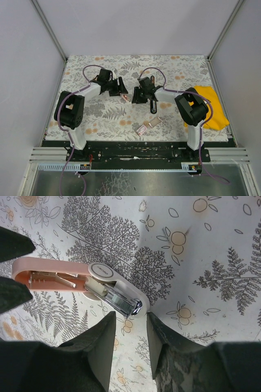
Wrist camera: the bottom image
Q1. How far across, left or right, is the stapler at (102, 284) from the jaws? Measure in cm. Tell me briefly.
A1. 2.6 cm left.

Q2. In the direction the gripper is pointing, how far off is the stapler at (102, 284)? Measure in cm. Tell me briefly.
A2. I'd say 1.7 cm.

